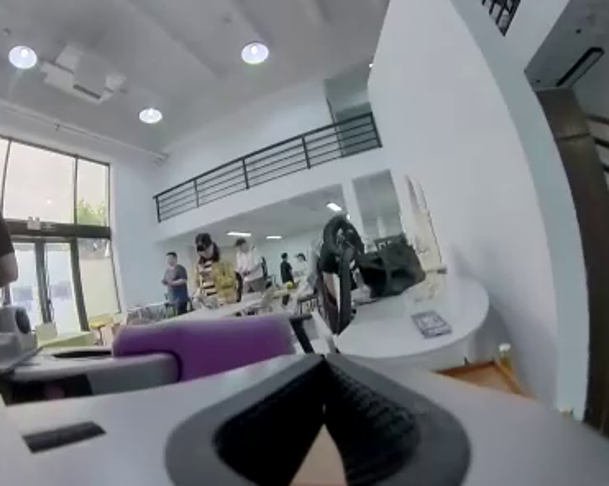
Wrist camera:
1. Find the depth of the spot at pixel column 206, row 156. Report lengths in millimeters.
The spot at pixel column 206, row 156 sits about 5288 millimeters away.
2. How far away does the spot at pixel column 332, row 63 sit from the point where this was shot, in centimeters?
Approximately 462.6 centimeters.
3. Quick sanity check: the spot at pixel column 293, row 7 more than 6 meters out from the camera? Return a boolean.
False
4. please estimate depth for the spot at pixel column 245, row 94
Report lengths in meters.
It's about 5.053 meters away.
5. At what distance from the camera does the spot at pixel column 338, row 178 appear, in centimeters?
Close to 408.8 centimeters.
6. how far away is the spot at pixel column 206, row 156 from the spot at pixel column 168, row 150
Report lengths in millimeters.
About 1447 millimeters.
